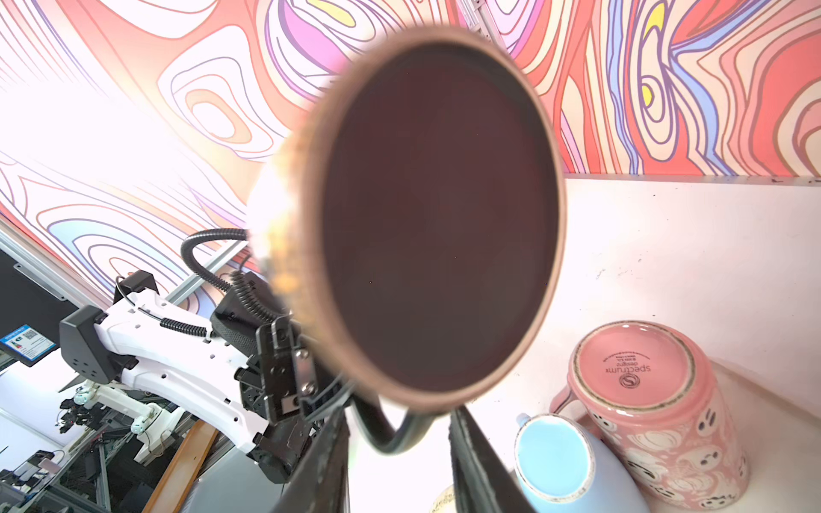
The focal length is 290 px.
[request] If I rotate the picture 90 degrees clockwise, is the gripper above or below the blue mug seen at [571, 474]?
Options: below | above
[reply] above
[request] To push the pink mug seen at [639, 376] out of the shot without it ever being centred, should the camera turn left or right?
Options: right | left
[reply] left
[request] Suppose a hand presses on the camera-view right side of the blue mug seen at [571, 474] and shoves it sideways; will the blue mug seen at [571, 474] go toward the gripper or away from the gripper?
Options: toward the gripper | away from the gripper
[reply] toward the gripper
